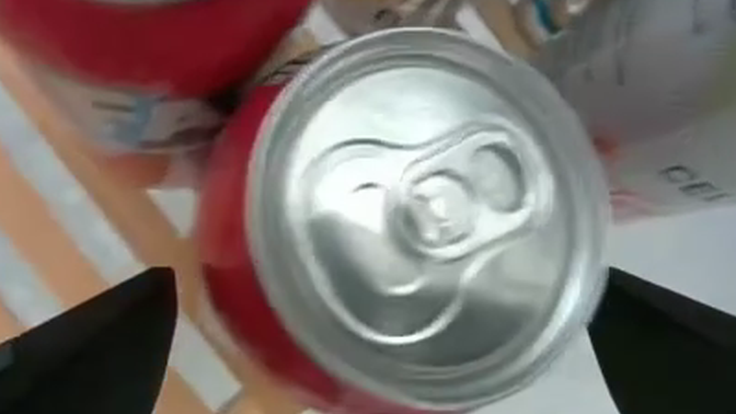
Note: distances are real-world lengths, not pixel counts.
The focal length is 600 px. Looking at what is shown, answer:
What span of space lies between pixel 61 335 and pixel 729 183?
0.411 ft

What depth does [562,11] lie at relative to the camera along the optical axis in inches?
9.36

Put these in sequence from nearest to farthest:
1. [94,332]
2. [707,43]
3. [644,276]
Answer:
[94,332]
[707,43]
[644,276]

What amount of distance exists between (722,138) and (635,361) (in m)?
0.049

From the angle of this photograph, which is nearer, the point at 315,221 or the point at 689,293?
the point at 315,221

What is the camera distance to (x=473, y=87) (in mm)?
84

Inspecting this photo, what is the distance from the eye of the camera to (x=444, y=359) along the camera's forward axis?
7.9 centimetres

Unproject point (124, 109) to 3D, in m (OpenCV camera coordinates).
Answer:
(-0.044, -0.018, 0.103)

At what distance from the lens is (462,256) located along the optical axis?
0.079 m

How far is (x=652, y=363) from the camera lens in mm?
90

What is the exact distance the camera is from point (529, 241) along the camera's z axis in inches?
3.24

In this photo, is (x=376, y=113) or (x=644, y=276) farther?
(x=644, y=276)

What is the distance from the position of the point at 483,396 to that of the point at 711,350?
29mm

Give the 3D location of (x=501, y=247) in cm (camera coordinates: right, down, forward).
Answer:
(1.7, 0.5, 8.1)

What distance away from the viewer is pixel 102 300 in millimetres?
86

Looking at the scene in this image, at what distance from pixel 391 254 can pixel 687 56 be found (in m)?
0.074

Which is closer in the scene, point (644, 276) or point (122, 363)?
point (122, 363)

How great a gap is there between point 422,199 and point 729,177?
0.259ft

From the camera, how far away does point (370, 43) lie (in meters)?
0.083

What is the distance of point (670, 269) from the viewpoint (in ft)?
1.539

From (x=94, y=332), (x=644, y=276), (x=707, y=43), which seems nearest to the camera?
(x=94, y=332)

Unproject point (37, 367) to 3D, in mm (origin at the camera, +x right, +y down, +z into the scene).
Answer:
(-37, 18, 65)
